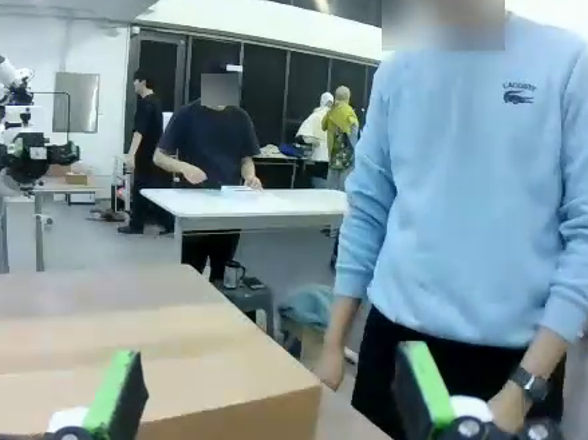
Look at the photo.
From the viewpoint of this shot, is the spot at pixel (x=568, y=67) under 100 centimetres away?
yes
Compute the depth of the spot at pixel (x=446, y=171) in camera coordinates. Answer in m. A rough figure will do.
0.69 metres
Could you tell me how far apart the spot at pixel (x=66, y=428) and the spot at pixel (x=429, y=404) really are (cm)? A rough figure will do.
8 centimetres
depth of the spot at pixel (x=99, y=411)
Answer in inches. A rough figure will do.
4 inches
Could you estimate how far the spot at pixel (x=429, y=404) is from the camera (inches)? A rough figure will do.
4 inches
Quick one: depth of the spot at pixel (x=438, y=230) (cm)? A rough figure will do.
70 centimetres
